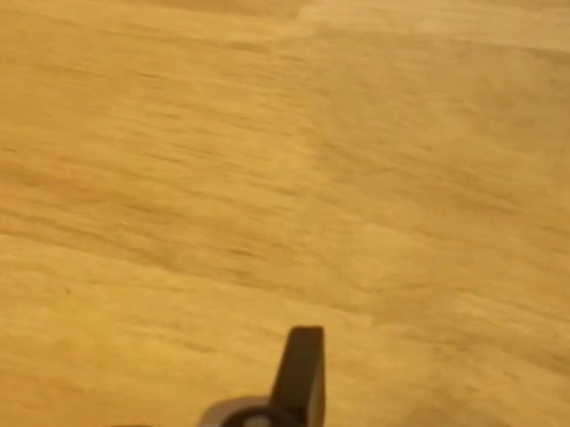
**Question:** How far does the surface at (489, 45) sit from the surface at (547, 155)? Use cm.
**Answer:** approx 3.1 cm

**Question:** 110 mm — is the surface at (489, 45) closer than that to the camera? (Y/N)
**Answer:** N.

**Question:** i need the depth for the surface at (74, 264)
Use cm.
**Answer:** Around 24.0 cm.

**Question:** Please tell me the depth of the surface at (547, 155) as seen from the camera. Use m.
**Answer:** The surface at (547, 155) sits about 0.175 m away.

